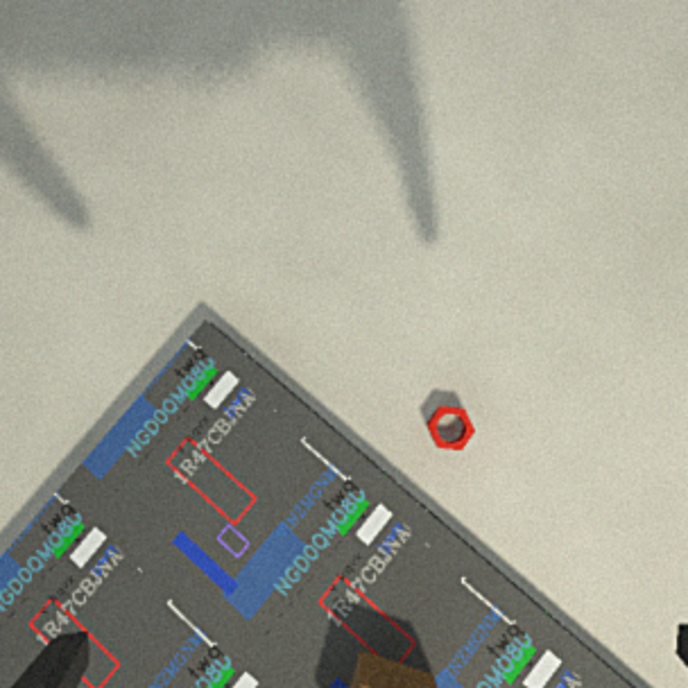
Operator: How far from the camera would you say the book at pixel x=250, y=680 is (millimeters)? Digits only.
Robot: 189
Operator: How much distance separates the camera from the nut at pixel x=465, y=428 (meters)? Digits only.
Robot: 0.197
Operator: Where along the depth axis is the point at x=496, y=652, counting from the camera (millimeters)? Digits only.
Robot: 188
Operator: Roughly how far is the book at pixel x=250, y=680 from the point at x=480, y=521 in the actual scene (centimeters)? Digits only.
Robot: 8.3
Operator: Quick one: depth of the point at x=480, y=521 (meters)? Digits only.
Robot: 0.200
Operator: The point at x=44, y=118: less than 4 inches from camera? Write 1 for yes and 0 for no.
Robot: 0
